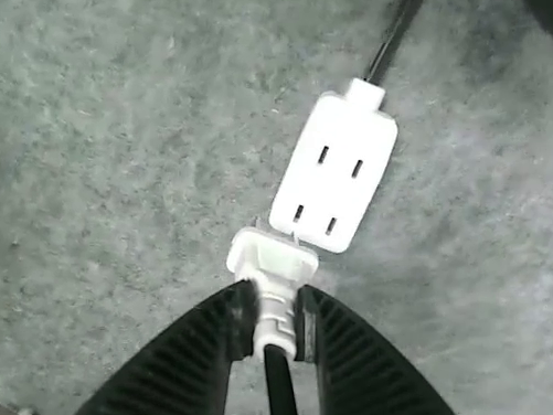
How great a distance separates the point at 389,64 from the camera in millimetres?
166

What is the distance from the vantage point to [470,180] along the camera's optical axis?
18.0 cm

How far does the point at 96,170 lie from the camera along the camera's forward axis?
0.195 meters

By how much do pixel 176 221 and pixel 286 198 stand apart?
56 millimetres

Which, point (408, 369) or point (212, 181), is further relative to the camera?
point (212, 181)

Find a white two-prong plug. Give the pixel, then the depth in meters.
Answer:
[268, 258], 0.144 meters

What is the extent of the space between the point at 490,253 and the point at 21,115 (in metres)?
0.185

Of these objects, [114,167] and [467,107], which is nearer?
[467,107]

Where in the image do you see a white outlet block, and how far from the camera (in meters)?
[335,181], 0.163 meters

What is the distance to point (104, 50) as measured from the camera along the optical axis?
0.574ft

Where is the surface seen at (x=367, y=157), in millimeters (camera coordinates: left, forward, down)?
(-29, 160, -16)

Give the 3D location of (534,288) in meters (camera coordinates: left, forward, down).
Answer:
(-0.106, 0.198, 0.033)

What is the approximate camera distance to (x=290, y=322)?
0.408 feet

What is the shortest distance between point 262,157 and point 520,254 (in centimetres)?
10.8

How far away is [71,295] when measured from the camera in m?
0.223

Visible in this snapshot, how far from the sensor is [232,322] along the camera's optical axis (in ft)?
0.377

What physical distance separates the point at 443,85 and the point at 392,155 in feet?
0.096

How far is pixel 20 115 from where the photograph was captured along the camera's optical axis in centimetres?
18.9
